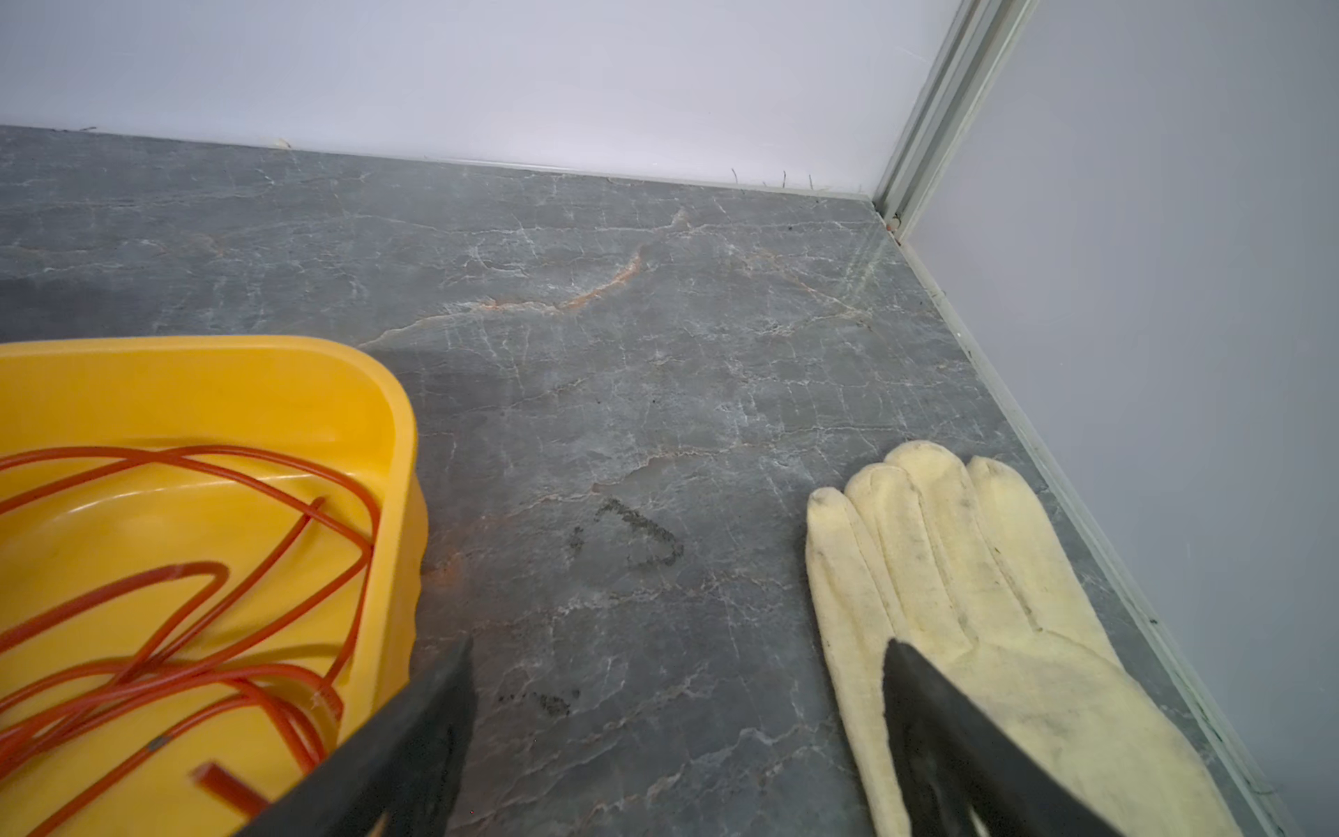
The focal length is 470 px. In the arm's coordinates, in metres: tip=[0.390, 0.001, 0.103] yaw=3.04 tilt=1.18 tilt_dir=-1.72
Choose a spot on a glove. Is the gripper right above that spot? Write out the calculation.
Glove: at (936, 562)
Where the gripper would land: (643, 738)
Offset right in the image ≈ 0.127 m
Offset up in the image ≈ 0.060 m
Image right, in the arm's axes = (cos(yaw), sin(yaw)) = (cos(3.04), sin(3.04)) = (-0.995, 0.101)
Image up, in the arm's axes = (-sin(yaw), cos(yaw)) = (-0.101, -0.995)
Move = offset right × image right + offset up × image up = 0.127 × (-0.995, 0.101) + 0.060 × (-0.101, -0.995) = (-0.132, -0.047) m
New position = tip + move = (0.390, 0.001) + (-0.132, -0.047) = (0.258, -0.046) m
Length of the move = √((-0.132)² + (-0.047)²) = 0.140 m
Lined up (within 0.02 m)? 0.140 ≥ 0.02, so no
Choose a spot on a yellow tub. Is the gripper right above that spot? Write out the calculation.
Yellow tub: at (300, 396)
Where the gripper would land: (643, 738)
Offset right in the image ≈ -0.133 m
Offset up in the image ≈ 0.091 m
Image right, in the arm's axes = (cos(yaw), sin(yaw)) = (cos(3.04), sin(3.04)) = (-0.995, 0.101)
Image up, in the arm's axes = (-sin(yaw), cos(yaw)) = (-0.101, -0.995)
Move = offset right × image right + offset up × image up = -0.133 × (-0.995, 0.101) + 0.091 × (-0.101, -0.995) = (0.123, -0.104) m
New position = tip + move = (0.390, 0.001) + (0.123, -0.104) = (0.513, -0.103) m
Length of the move = √(0.123² + (-0.104)²) = 0.161 m
Lined up (within 0.02 m)? 0.161 ≥ 0.02, so no
